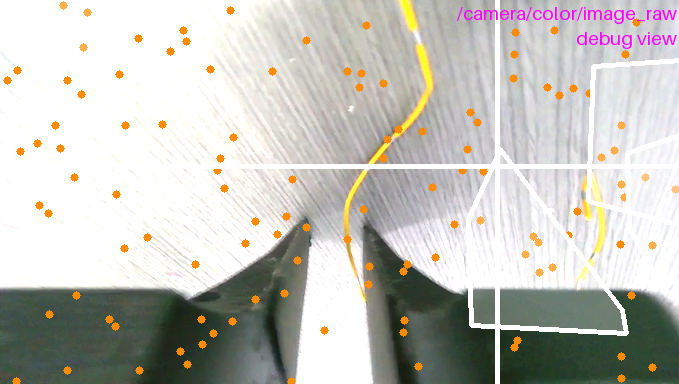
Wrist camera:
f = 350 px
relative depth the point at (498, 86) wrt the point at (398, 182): -2.9 centimeters
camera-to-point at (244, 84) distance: 10.5 centimeters
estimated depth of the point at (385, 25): 9.1 centimeters
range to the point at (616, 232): 15.1 centimeters
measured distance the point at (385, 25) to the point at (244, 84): 4.5 centimeters
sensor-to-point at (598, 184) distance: 13.0 centimeters
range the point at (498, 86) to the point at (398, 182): 4.8 centimeters
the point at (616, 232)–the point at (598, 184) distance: 3.8 centimeters
